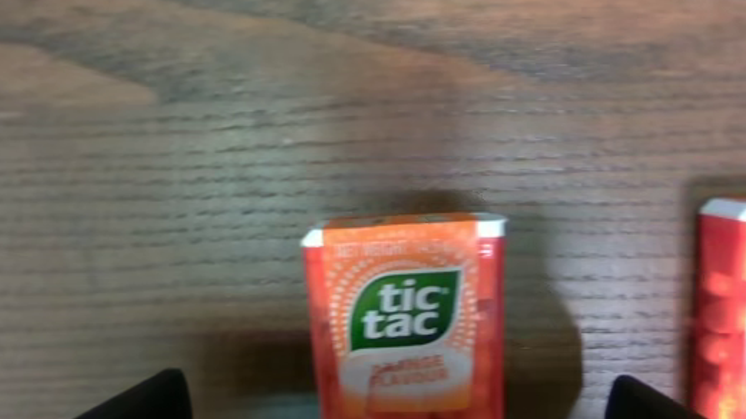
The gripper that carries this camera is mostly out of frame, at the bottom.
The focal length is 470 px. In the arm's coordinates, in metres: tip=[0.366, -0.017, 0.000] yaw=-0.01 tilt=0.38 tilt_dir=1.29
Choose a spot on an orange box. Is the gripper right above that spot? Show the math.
Orange box: pixel (405, 352)
Going straight down, the gripper lands at: (389, 403)
Offset right in the image ≈ 0.003 m
Offset up in the image ≈ 0.014 m
Image right, in the arm's axes = (cos(yaw), sin(yaw)) = (cos(-0.01), sin(-0.01)) = (1.000, -0.010)
Image up, in the arm's axes = (-sin(yaw), cos(yaw)) = (0.010, 1.000)
Move = offset right × image right + offset up × image up = 0.003 × (1.000, -0.010) + 0.014 × (0.010, 1.000) = (0.003, 0.014) m
Goal = tip + move = (0.366, -0.017) + (0.003, 0.014) = (0.369, -0.003) m
Length of the move = √(0.003² + 0.014²) = 0.014 m
Lined up (within 0.02 m)? 0.014 < 0.02, so yes
